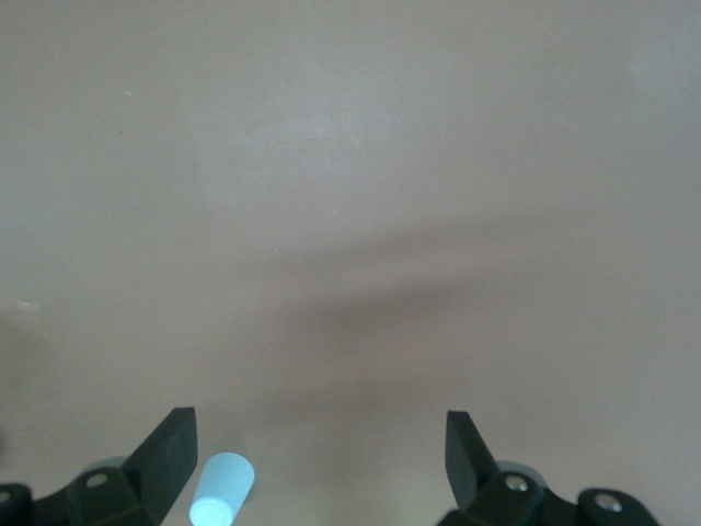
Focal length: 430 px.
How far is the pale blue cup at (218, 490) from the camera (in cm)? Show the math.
True span ≈ 6.7 cm
Edge pixels: (198, 483), (244, 500)
Span in the image = √((244 - 198)² + (500 - 483)²) = 49 px
Depth = focal length · true span / span in the image = 430 · 6.7 / 49 = 58.8 cm
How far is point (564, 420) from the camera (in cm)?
61.1
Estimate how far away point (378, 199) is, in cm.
54.7
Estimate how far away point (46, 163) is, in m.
0.537
